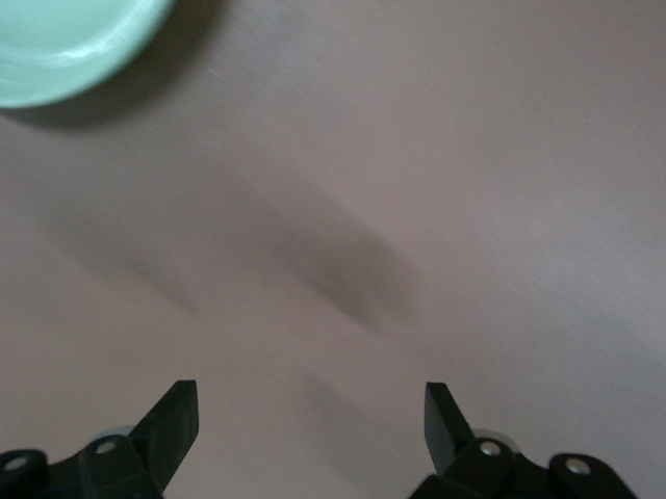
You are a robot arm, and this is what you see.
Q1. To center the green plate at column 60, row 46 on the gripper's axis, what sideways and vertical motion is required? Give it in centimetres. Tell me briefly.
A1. It's 12.4 centimetres left and 16.0 centimetres up.

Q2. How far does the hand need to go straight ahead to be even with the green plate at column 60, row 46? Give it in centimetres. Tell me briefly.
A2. The green plate at column 60, row 46: 4.4 centimetres.

